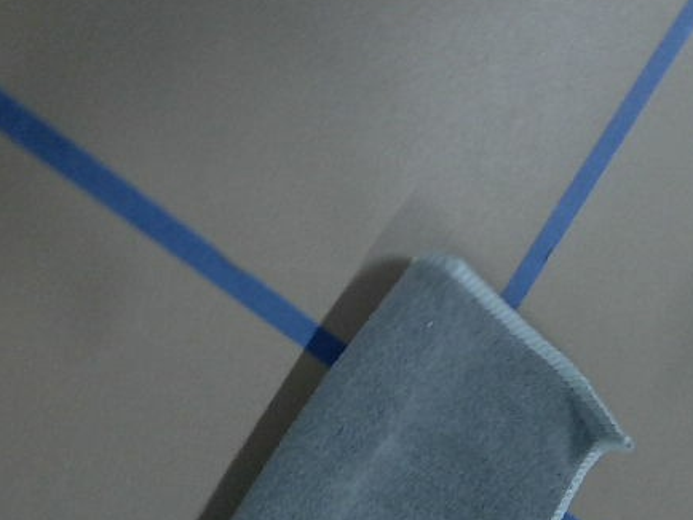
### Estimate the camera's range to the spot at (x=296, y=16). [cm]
Roughly 25 cm from the viewpoint.

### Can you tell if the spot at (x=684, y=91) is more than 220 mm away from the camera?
yes

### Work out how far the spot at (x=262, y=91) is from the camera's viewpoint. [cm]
The camera is 25 cm from the spot at (x=262, y=91).

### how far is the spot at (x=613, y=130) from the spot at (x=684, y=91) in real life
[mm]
Looks like 43 mm.

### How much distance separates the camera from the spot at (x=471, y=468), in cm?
It's roughly 28 cm from the lens.

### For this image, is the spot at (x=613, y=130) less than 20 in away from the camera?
yes

